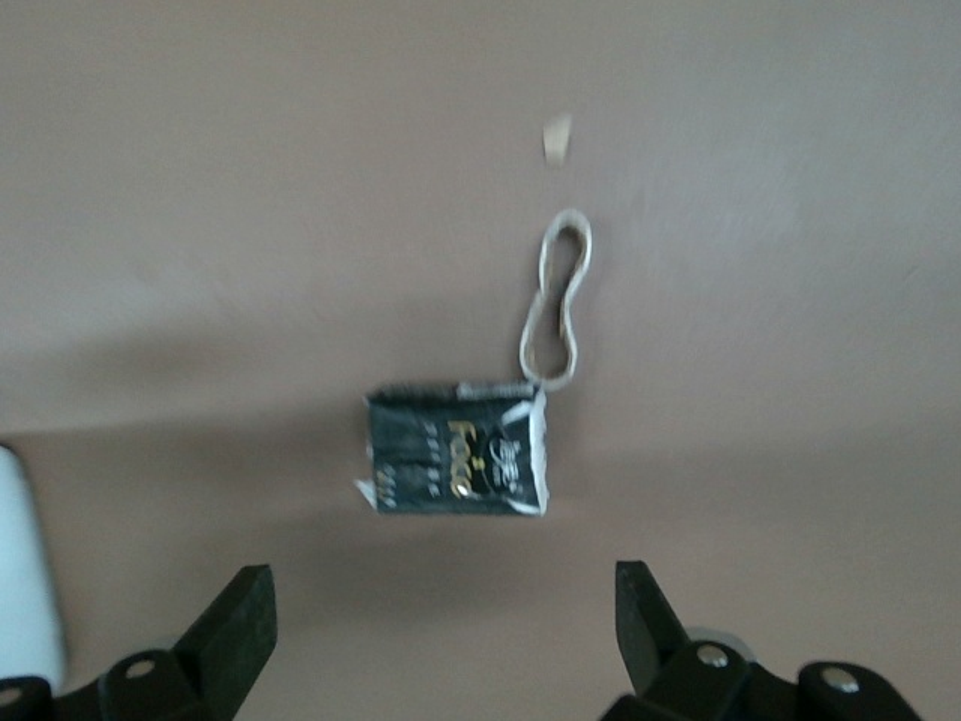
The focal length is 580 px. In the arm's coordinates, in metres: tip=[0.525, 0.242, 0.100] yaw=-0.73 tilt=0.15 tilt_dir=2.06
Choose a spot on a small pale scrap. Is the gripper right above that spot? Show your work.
Small pale scrap: pixel (559, 126)
Spot straight below the gripper: (480, 501)
Error right in the picture ≈ 0.031 m
Error up in the picture ≈ 0.155 m
Picture right, in the arm's axes = (cos(yaw), sin(yaw)) = (cos(-0.73), sin(-0.73)) = (0.745, -0.667)
Picture up, in the arm's axes = (-sin(yaw), cos(yaw)) = (0.667, 0.745)
Move = error right × picture right + error up × picture up = 0.031 × (0.745, -0.667) + 0.155 × (0.667, 0.745) = (0.126, 0.095) m
Goal = tip + move = (0.525, 0.242) + (0.126, 0.095) = (0.651, 0.337) m
Length of the move = √(0.126² + 0.095²) = 0.158 m
Lined up (within 0.02 m)? 0.158 ≥ 0.02, so no
